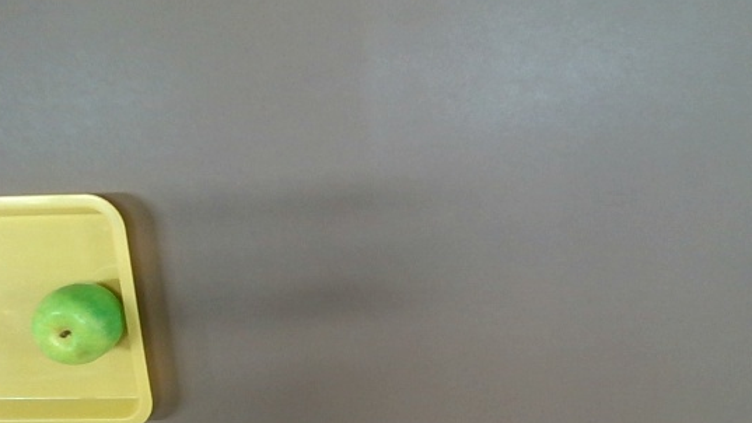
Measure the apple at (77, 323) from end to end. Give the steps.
Actual size ~ 8.1 cm
Edges: (77, 283), (77, 363)
Apparent size = 363 - 283 = 80 px
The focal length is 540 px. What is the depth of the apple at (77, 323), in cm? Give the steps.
Depth = focal length * actual size / apparent size = 540 * 8.1 / 80 = 54.7 cm
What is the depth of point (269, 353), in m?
0.606
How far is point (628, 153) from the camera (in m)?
0.534
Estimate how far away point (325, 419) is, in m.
0.623
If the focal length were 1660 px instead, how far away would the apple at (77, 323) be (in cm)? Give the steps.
Depth = focal length * actual size / apparent size = 1660 * 8.1 / 80 = 168.1 cm
